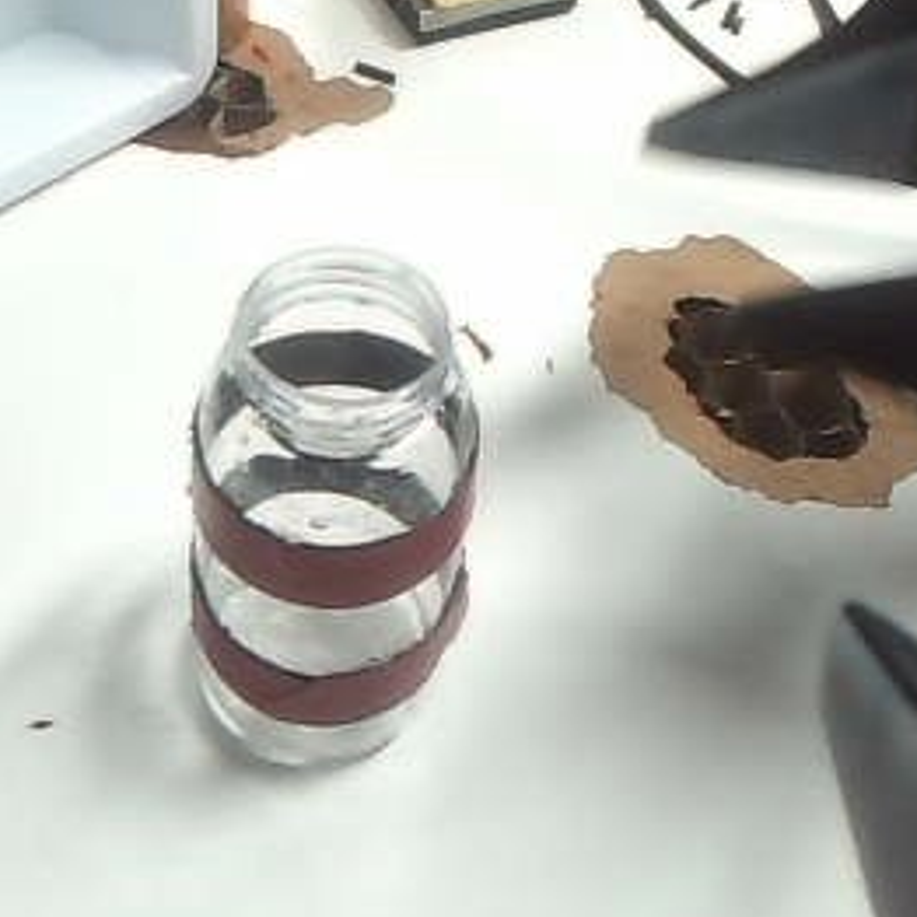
Does the bottle at (337, 428) have a width larger than 5.6 inches? Answer in JSON. Answer: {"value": false}
